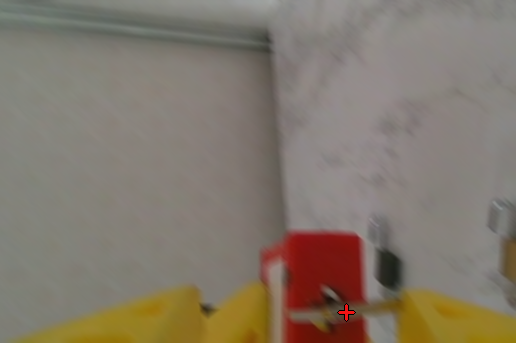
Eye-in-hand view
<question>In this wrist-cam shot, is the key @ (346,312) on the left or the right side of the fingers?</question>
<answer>right</answer>
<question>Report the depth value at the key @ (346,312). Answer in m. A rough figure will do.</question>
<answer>0.10</answer>
